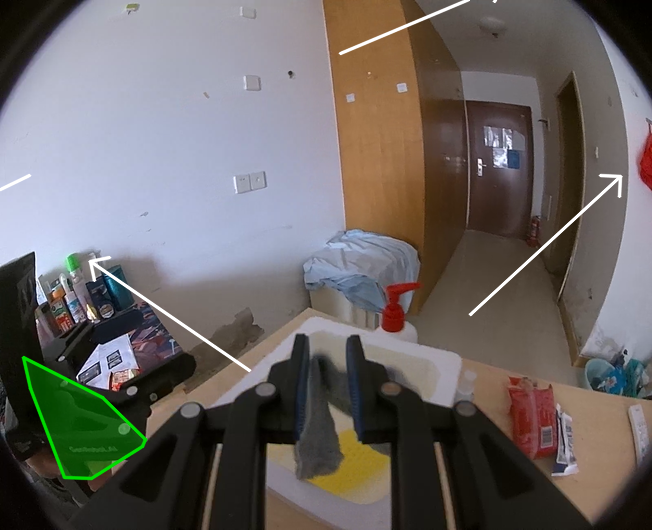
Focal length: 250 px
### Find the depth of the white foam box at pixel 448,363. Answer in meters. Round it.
0.2 m

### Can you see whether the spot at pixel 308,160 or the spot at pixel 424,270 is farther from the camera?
The spot at pixel 424,270

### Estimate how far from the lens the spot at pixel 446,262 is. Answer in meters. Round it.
2.3 m

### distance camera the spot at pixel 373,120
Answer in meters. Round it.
1.3 m

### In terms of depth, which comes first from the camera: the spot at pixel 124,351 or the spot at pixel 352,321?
The spot at pixel 124,351

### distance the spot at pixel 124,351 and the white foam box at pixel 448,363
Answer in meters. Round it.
0.7 m

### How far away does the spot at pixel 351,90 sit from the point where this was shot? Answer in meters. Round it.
1.3 m

